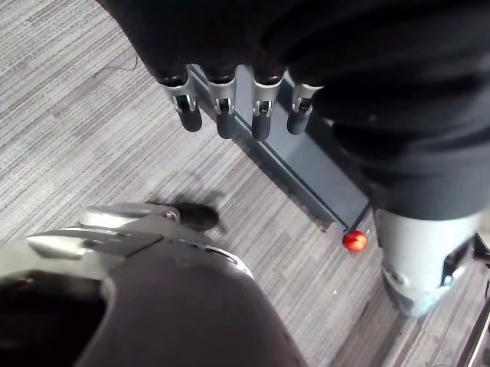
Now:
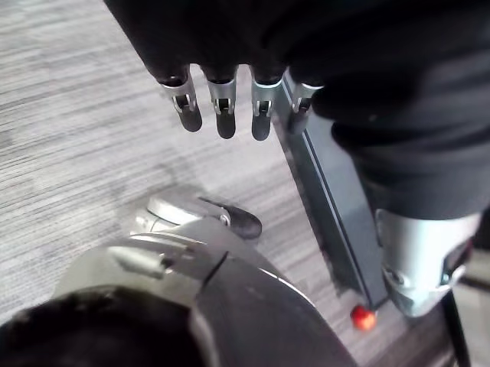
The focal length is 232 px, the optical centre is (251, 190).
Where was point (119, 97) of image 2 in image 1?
[13, 137]
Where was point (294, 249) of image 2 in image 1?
[263, 207]
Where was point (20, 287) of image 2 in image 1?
hidden
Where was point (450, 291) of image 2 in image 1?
hidden
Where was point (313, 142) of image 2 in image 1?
hidden
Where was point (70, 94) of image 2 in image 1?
out of view
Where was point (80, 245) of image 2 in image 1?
hidden
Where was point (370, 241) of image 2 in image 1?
[324, 168]
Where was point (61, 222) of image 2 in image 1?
hidden
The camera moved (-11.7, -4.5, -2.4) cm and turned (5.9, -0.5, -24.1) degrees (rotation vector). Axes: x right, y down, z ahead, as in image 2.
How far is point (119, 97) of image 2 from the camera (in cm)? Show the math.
In image 1: (13, 137)
Lens distortion: small
With the camera's turn undone = (13, 137) rotated by (-5.9, 0.5, 24.1) degrees = (61, 74)
Shift in x = 61 - 119 = -58 px
Pixels from centre = 61 - 251 = -190 px
Depth = (focal length × move right - pixels from centre × move ahead) / shift = (232 × (-11.7) - (-190) × (-2.4)) / (-58) = (-2714.4 - 456) / (-58) = -3170.4 / (-58) = 54.7 cm
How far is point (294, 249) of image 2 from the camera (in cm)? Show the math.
In image 1: (263, 207)
Lens distortion: small
With the camera's turn undone = (263, 207) rotated by (-5.9, 0.5, 24.1) degrees = (252, 235)
Shift in x = 252 - 294 = -42 px
Pixels from centre = 252 - 251 = 1 px
Depth = (focal length × move right - pixels from centre × move ahead) / shift = (232 × (-11.7) - 1 × (-2.4)) / (-42) = (-2714.4 - (-2.4)) / (-42) = -2712 / (-42) = 64.6 cm
